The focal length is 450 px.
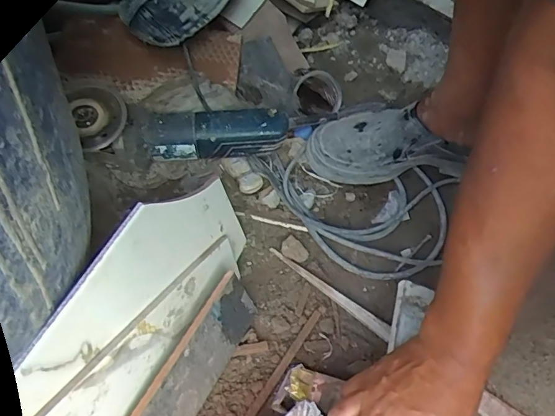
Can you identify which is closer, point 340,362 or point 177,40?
point 340,362

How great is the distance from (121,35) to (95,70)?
67mm

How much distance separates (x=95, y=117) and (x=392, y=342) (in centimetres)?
42.5

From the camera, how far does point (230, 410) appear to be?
463mm

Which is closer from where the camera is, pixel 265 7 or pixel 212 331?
pixel 212 331

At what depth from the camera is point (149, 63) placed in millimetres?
687

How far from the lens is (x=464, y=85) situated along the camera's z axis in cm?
50.9

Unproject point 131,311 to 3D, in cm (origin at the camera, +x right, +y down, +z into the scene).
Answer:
(-13.2, 9.3, 40.8)

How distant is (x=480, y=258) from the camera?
339mm

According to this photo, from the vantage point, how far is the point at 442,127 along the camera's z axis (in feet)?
1.80

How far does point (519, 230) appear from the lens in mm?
320

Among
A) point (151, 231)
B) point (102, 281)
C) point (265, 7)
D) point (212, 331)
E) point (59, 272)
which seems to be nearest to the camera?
point (59, 272)

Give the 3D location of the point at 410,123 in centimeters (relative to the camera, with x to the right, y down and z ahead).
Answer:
(16.7, -10.5, 56.7)

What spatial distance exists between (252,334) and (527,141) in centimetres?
34.6

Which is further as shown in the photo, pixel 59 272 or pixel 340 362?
pixel 340 362

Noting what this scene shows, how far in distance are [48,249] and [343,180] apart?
1.324 feet

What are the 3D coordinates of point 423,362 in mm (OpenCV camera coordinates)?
(119, 126, 370)

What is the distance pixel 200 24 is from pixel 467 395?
0.57 m

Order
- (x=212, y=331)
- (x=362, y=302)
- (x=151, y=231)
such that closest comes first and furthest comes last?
(x=151, y=231) < (x=212, y=331) < (x=362, y=302)

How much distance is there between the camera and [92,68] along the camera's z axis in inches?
27.28

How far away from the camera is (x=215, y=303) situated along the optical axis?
456mm

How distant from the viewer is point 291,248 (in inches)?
22.46

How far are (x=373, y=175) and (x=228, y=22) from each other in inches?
13.17
